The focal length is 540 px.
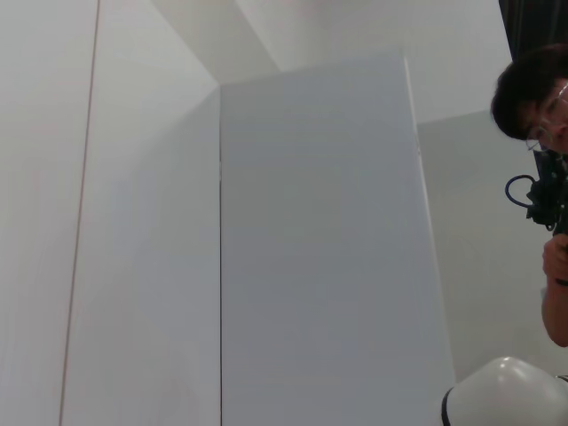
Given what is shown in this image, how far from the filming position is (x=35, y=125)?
596 mm

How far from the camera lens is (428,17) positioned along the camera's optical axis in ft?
7.320

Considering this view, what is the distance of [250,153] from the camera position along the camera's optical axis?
107.5 centimetres

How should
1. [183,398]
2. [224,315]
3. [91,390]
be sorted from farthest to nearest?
[224,315] > [183,398] > [91,390]

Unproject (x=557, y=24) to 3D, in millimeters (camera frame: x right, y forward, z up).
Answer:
(2073, 4043, 1424)

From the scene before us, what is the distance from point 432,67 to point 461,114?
241 mm

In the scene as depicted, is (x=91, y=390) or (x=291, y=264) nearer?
(x=91, y=390)

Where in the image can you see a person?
(540, 98)

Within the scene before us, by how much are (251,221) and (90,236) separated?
401 millimetres

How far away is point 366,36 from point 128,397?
6.476 feet

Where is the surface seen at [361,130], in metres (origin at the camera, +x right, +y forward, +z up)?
(0.159, 1.031, 0.164)

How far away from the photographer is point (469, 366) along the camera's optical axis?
180.8 centimetres

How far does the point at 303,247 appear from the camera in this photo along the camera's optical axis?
979 mm

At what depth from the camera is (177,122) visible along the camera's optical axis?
3.061 ft

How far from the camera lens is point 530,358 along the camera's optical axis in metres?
1.753

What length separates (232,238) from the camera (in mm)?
1023

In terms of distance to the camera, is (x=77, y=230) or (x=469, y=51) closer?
(x=77, y=230)

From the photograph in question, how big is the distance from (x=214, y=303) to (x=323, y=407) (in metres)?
0.254
